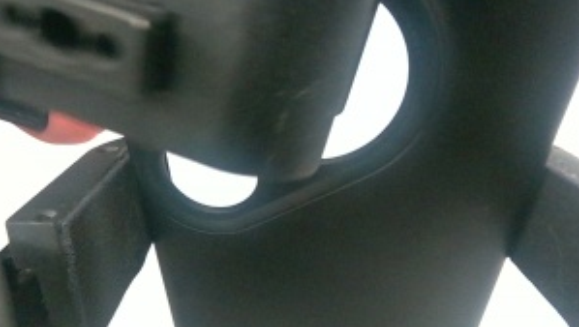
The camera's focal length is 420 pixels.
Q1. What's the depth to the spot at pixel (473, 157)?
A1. 7.3 centimetres

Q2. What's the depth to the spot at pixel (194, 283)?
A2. 9.0 centimetres

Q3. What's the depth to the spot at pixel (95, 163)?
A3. 7.8 centimetres

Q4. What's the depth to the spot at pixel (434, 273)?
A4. 8.4 centimetres

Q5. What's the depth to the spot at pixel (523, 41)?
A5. 6.4 centimetres

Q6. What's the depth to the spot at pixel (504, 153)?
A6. 7.3 centimetres

